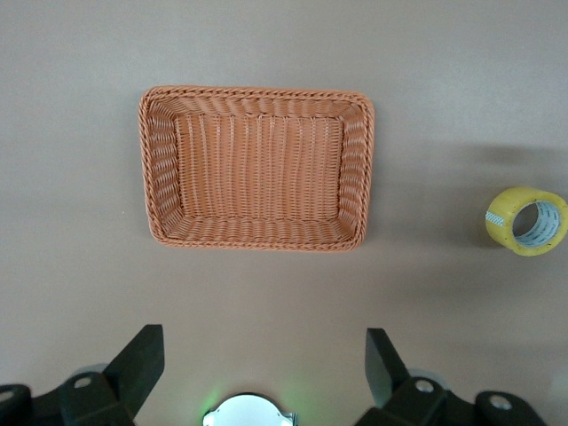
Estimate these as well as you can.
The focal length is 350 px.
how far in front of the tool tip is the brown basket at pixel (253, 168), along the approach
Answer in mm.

About 427 millimetres

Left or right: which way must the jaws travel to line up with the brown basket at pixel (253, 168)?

Left

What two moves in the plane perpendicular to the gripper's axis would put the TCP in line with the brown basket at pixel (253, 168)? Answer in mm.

Left: 47 millimetres and up: 107 millimetres

